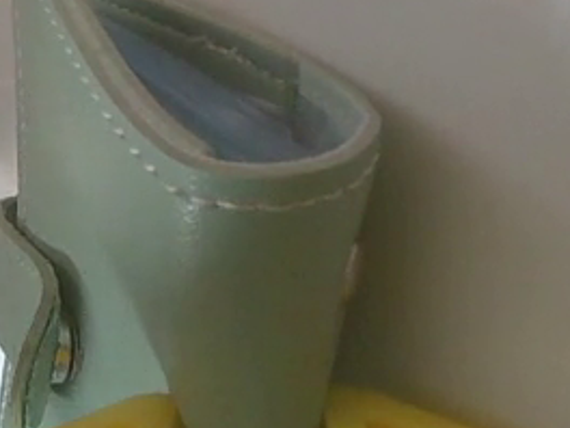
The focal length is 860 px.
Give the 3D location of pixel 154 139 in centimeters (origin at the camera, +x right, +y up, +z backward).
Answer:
(-1.1, 0.6, -7.1)

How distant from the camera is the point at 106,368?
10.5 cm

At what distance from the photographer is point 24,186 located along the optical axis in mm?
121

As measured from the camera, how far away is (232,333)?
0.07m

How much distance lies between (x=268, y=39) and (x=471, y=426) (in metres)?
0.05

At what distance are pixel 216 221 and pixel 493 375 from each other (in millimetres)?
34

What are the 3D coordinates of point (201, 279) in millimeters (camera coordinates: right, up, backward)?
(-7, -5, -73)

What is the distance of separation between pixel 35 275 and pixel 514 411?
0.209 ft

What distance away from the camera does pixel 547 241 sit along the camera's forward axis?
0.256 feet

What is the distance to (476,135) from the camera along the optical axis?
82mm

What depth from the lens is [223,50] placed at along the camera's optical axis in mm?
105

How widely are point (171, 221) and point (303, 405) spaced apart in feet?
0.07

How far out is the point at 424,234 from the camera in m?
0.09

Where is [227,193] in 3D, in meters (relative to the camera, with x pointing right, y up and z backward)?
(-0.005, 0.002, -0.067)

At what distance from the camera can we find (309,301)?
7.5cm

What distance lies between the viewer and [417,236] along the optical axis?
0.09 m

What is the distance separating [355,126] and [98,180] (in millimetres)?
27
